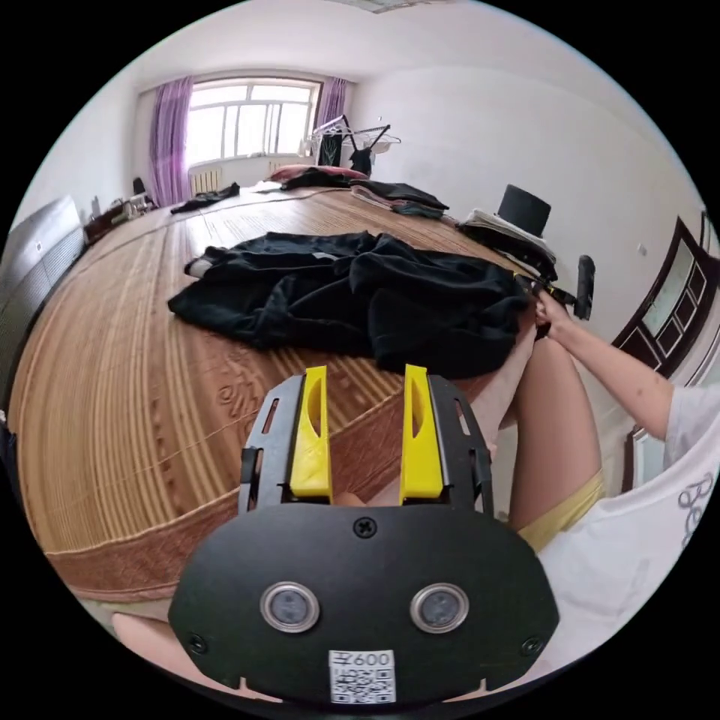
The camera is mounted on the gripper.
Please compute the straight-line distance between pixel 367,454 and pixel 323,544. Answer in inches.
6
Is pixel 278,342 or is pixel 373,426 the farther one from the camera?
pixel 278,342
Farther one, pixel 367,454 or pixel 400,401?
pixel 400,401
Report the point-to-point distance between pixel 278,342 and pixel 531,274. Answer in inches.
42
